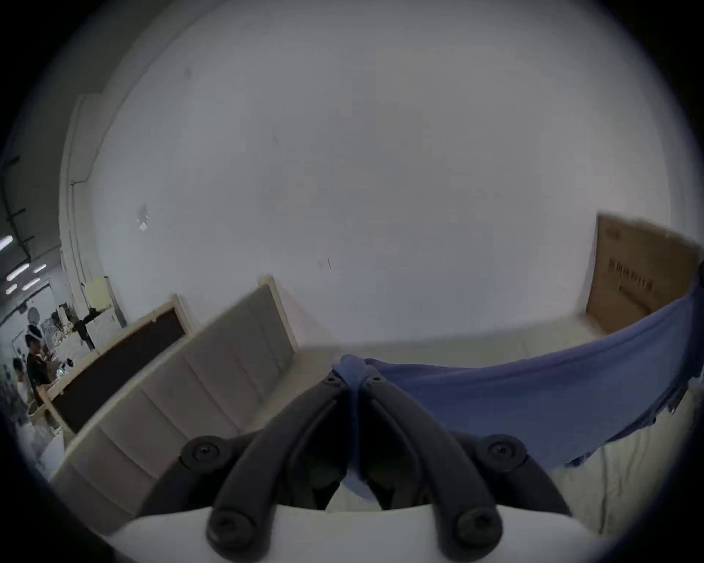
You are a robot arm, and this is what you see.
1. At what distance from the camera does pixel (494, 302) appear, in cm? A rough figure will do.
~70 centimeters
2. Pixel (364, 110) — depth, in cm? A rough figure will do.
~55 centimeters
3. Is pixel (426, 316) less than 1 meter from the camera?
yes
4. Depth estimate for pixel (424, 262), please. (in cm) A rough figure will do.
~71 centimeters
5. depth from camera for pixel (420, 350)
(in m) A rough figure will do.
~0.75 meters
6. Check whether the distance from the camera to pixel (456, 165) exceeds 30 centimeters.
yes
